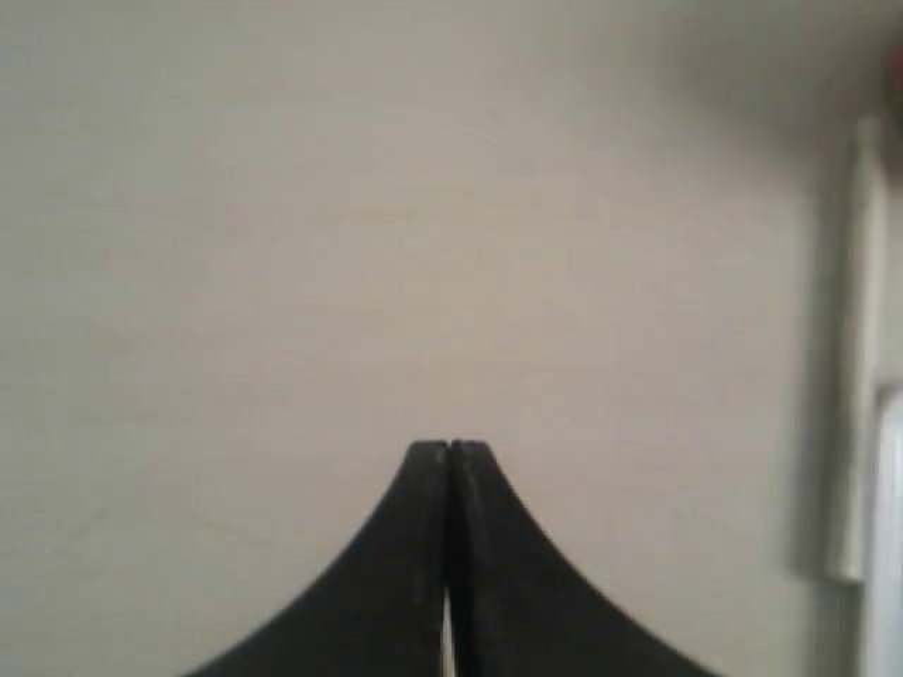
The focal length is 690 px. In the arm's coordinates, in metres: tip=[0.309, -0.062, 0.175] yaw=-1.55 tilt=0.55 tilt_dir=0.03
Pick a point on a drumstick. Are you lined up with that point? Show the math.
Drumstick: at (854, 354)
Spot straight below the gripper: (455, 459)
Error right in the image: about 0.182 m
Error up in the image: about 0.049 m
Image right, in the arm's axes = (cos(yaw), sin(yaw)) = (cos(-1.55), sin(-1.55)) = (0.021, -1.000)
Image up, in the arm's axes = (-sin(yaw), cos(yaw)) = (1.000, 0.021)
Move = error right * image right + error up * image up = 0.182 * (0.021, -1.000) + 0.049 * (1.000, 0.021) = (0.053, -0.181) m
New position = tip + move = (0.309, -0.062) + (0.053, -0.181) = (0.362, -0.243) m
Distance to move = sqrt(0.053^2 + (-0.181)^2) = 0.189 m
Lined up (within 0.02 m)? 0.189 >= 0.02, so no
